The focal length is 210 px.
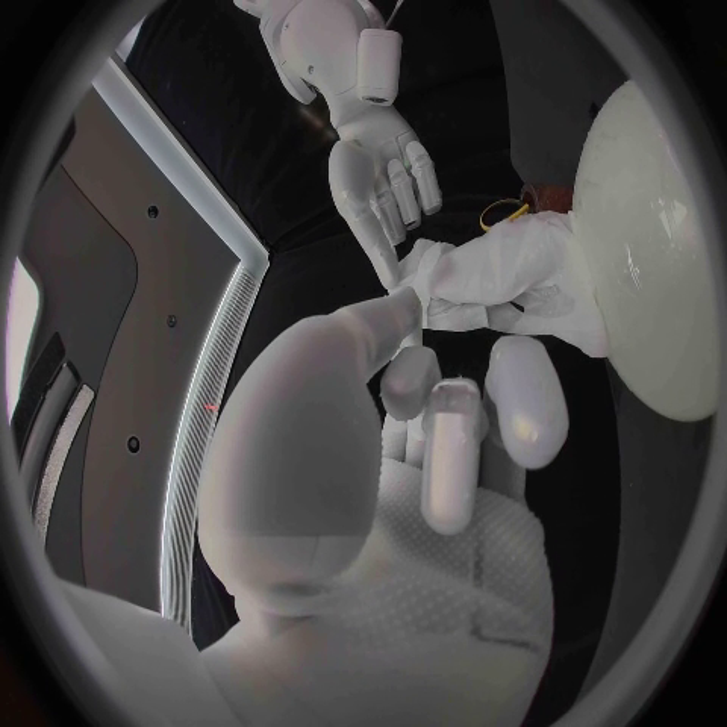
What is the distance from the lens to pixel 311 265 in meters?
1.076

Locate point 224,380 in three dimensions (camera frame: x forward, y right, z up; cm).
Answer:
(110.3, -87.3, -8.5)

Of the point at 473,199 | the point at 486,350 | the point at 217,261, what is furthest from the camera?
the point at 217,261

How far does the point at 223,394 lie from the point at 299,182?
43.27 inches

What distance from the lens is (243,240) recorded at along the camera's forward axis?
1164 mm

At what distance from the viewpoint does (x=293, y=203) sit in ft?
3.453

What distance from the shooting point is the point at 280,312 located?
3.454ft

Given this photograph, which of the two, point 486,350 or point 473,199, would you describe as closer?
point 486,350

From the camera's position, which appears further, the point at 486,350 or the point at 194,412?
the point at 194,412

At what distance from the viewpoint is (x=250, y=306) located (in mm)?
1248

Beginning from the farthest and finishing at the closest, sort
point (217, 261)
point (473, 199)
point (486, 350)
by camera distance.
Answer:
point (217, 261) → point (473, 199) → point (486, 350)

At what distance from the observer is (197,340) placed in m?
0.989

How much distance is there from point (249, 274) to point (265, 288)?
0.518 feet

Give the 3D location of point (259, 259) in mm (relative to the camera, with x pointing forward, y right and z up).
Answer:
(1298, -762, 601)

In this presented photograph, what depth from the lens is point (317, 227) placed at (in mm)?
1145

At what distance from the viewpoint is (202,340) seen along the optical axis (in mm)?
1016

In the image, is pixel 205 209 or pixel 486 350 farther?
pixel 205 209

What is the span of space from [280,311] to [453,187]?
1032 millimetres

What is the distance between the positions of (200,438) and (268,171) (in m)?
1.304

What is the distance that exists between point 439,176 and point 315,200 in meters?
0.688

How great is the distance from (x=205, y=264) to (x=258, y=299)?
15.82 inches

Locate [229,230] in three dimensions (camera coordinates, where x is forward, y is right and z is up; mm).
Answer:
(1070, -893, 699)

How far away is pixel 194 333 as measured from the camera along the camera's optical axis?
3.184 ft
